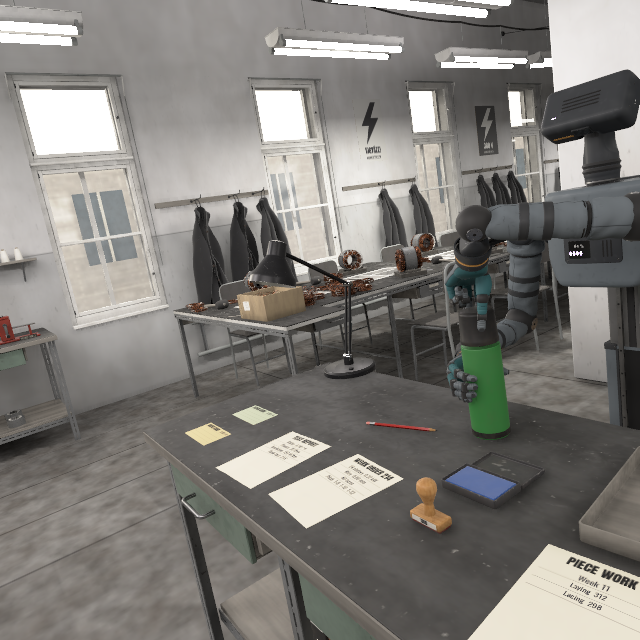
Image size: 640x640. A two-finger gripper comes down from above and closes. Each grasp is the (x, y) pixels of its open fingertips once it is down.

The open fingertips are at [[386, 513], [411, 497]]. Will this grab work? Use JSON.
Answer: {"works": false, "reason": "finger_hits_object"}

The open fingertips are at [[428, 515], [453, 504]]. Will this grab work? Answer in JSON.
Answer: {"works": false, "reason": "misses"}

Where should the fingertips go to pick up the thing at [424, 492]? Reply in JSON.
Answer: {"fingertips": [[415, 504], [437, 489]]}

